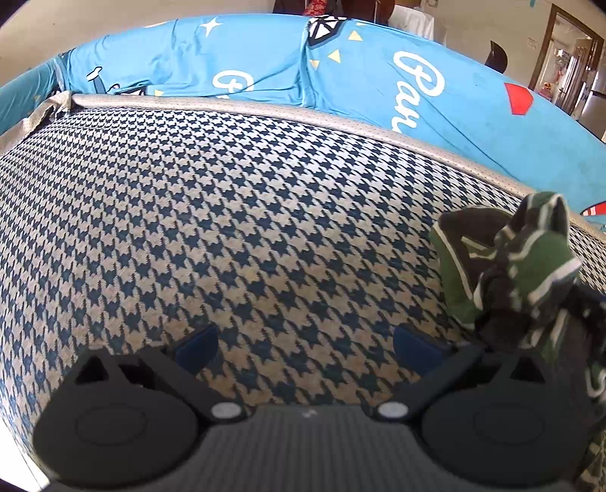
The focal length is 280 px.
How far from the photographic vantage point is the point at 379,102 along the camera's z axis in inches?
14.31

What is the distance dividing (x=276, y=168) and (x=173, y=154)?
0.138 m

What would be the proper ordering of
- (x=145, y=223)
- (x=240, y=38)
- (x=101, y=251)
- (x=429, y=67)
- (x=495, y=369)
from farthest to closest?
(x=240, y=38), (x=429, y=67), (x=145, y=223), (x=101, y=251), (x=495, y=369)

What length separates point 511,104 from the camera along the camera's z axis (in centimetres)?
30.3

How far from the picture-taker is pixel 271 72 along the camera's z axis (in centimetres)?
37.1

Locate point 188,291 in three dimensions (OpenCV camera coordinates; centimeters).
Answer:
(-9.0, 2.2, 19.7)

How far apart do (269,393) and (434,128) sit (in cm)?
40.8

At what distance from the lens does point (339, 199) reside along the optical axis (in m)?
0.277

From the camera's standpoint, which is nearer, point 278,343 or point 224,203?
point 278,343

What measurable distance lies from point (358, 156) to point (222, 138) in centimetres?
17.7

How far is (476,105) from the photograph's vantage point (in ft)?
1.059

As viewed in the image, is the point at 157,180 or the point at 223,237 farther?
the point at 157,180

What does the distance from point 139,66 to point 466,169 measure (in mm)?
629

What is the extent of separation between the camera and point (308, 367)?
17.2cm

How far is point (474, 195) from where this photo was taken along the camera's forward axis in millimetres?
316

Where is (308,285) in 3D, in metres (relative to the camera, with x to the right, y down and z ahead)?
(-0.001, 0.018, 0.215)

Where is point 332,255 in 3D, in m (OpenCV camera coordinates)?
(0.020, -0.005, 0.236)

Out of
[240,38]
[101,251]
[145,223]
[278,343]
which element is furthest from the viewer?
[240,38]

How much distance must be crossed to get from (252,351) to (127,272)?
5.00 inches

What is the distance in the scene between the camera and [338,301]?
0.685ft

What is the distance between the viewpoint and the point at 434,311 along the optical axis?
21.0 centimetres

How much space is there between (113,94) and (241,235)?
52.3cm

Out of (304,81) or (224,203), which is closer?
(224,203)
